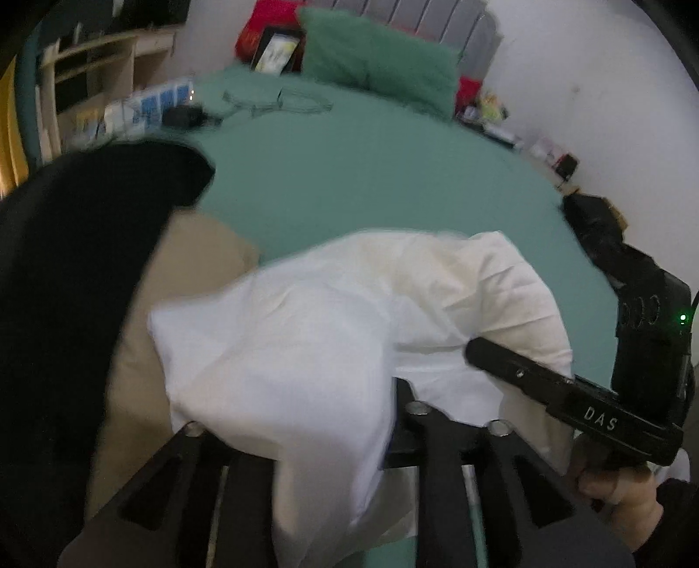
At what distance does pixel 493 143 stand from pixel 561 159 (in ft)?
4.510

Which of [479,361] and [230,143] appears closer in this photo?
[479,361]

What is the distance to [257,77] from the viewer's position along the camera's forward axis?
675 millimetres

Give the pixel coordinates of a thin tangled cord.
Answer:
[279,102]

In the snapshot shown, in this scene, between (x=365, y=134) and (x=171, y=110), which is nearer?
(x=171, y=110)

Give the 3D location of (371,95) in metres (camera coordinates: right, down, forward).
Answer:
(0.089, -0.692, 0.799)

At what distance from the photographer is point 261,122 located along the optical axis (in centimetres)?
36.4

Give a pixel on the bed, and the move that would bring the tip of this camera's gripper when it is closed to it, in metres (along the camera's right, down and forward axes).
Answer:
[393, 174], offset (0.063, -0.187, 0.209)

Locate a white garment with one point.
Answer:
(331, 331)

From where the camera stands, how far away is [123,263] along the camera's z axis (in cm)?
8.4

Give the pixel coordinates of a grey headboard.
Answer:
[437, 17]

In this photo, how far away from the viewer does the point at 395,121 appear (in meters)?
0.581

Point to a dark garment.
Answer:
(78, 271)

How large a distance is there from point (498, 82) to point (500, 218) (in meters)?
1.797

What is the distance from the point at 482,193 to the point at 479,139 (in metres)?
0.667

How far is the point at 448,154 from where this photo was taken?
50.8 centimetres

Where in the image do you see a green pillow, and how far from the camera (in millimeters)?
(375,57), 703 millimeters

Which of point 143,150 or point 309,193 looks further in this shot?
point 309,193

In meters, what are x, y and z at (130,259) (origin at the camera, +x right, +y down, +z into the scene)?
(-0.092, -0.012, 0.088)

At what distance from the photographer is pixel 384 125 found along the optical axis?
52.1 cm

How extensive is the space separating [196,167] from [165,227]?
5.4 cm

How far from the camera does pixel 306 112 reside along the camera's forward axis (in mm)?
449

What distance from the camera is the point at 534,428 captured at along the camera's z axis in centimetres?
11.2
